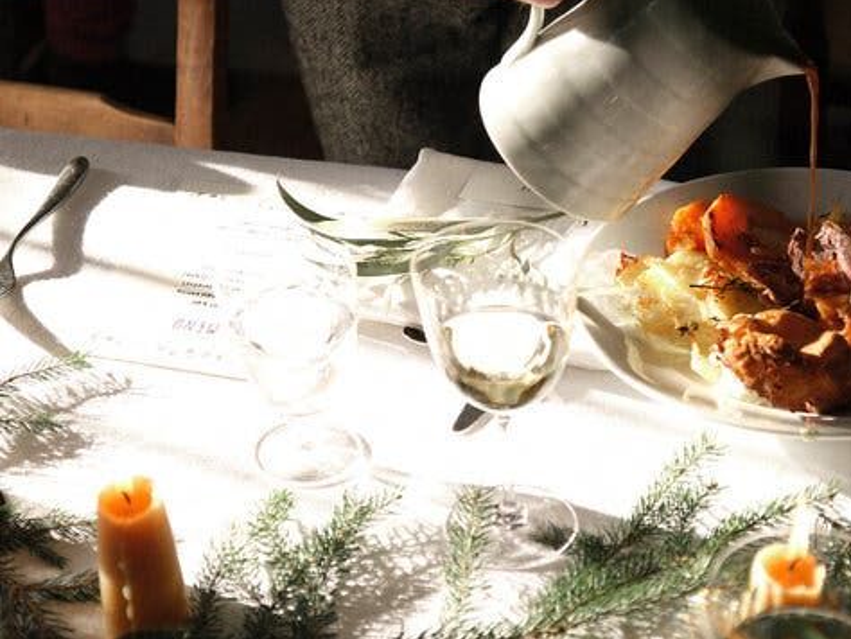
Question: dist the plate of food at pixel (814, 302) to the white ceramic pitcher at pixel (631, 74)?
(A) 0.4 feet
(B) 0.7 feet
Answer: (B)

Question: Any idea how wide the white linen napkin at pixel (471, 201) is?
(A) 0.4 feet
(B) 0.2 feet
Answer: (A)

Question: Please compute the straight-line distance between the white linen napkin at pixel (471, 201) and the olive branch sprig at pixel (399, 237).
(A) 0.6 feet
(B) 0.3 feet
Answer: (B)

